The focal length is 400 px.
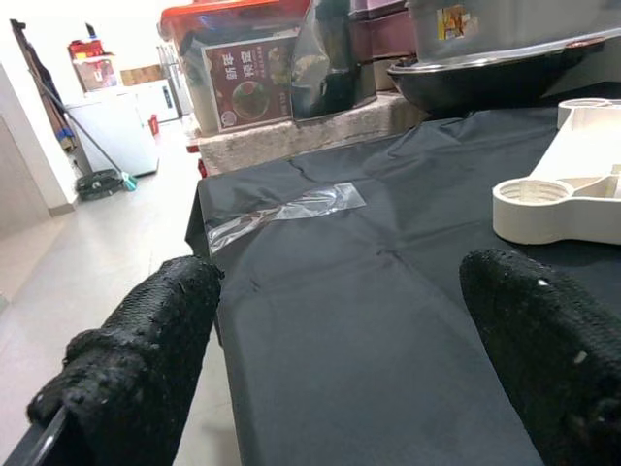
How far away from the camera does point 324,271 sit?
0.32 m

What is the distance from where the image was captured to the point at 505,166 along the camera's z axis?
44.8 cm

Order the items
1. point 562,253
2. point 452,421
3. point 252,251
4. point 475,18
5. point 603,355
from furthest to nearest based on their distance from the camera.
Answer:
point 475,18 > point 252,251 > point 562,253 > point 452,421 > point 603,355

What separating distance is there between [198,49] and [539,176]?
2.632 feet

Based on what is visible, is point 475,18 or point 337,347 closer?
point 337,347

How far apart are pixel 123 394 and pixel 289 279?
0.26 metres

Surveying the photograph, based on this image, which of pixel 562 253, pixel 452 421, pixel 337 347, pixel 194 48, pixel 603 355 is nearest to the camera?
pixel 603 355

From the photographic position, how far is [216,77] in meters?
0.92

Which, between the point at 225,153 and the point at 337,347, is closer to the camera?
the point at 337,347

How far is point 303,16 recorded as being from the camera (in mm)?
921

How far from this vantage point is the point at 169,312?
7.3 cm

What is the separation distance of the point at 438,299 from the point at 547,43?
0.64 meters

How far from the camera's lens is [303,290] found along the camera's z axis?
29.7cm

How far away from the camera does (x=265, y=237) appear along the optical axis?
0.39 m

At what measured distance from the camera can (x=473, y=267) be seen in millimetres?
96

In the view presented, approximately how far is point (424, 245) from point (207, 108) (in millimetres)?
791

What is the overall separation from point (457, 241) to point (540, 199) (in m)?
0.07

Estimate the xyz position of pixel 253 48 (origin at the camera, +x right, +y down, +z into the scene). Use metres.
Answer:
(-0.142, -0.431, 0.915)

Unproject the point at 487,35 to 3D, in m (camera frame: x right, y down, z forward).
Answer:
(0.308, -0.356, 0.706)

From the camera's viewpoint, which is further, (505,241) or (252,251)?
(252,251)

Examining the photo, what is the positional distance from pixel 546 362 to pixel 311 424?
0.15m

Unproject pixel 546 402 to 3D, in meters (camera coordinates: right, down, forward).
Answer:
(0.040, 0.029, 0.069)

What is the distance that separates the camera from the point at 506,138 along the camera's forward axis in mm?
536
